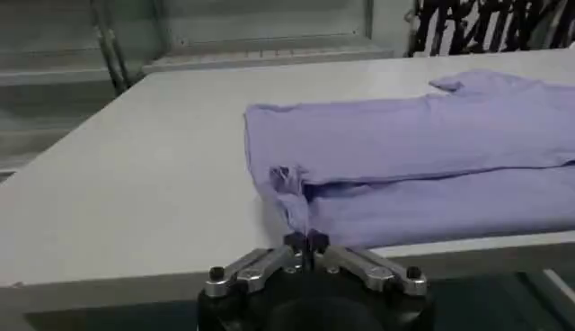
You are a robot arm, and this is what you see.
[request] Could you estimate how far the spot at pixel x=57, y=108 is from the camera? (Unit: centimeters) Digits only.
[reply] 143.2
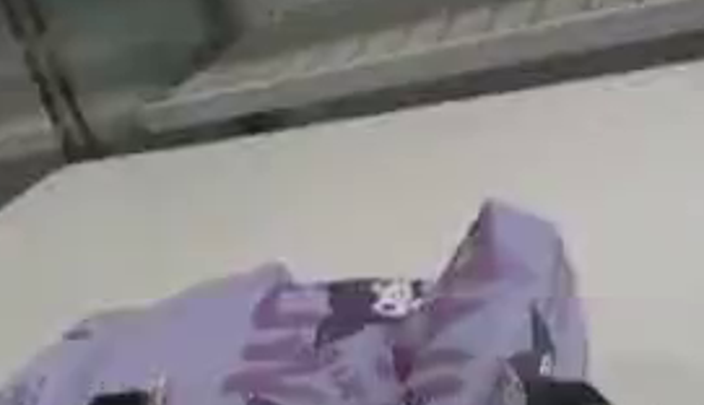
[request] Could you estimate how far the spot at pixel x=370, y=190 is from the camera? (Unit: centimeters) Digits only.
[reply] 52.9
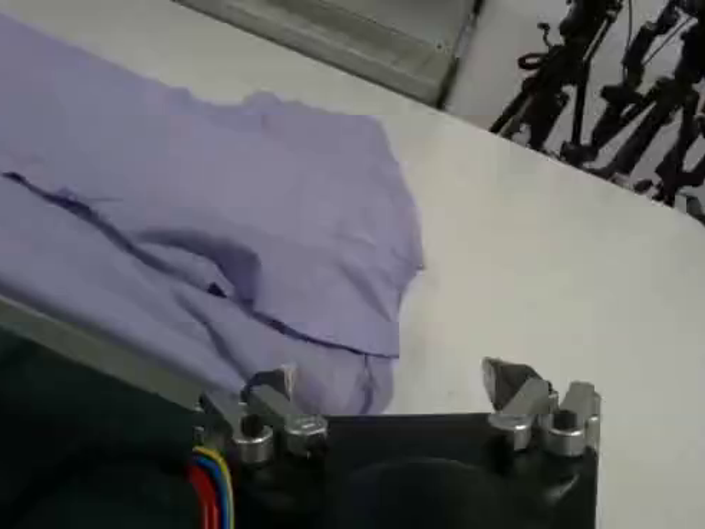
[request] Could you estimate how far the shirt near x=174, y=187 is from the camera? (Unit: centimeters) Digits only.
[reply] 36.8
